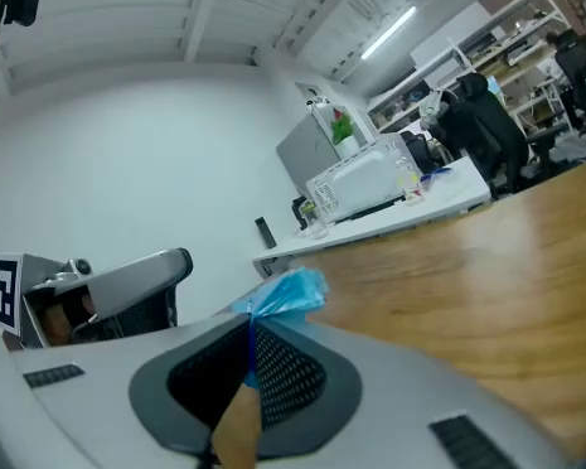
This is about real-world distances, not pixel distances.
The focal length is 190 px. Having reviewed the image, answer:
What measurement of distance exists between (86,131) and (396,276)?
1.683 metres

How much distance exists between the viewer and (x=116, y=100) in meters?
0.791

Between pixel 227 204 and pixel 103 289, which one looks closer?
pixel 103 289

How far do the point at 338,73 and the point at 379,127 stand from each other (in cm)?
124.7

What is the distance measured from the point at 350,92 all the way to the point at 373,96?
0.687m

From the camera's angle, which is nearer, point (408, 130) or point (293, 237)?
point (293, 237)

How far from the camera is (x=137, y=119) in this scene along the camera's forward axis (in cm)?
89.0

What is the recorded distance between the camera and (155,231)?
2.955ft

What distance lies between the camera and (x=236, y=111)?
140.2 cm

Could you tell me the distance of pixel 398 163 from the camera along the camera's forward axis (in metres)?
0.556

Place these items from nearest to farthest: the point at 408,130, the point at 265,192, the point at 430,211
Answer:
the point at 430,211 → the point at 265,192 → the point at 408,130

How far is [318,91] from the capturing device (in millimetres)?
1913

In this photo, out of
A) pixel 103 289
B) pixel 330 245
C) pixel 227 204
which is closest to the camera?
pixel 103 289

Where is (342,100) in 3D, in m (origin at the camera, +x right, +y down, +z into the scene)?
(0.897, -2.169, 2.728)

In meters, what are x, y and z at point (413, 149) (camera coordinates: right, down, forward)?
(1.402, -0.911, 1.922)

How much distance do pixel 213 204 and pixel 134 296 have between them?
114.7 centimetres

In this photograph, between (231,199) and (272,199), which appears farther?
(272,199)

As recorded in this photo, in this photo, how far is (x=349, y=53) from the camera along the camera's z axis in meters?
2.473

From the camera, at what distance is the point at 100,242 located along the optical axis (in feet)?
2.294

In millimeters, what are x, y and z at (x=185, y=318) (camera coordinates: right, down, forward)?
(-578, 488, 922)

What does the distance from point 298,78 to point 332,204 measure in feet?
5.906

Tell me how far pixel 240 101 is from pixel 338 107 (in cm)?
88.3

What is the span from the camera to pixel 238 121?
1395 mm
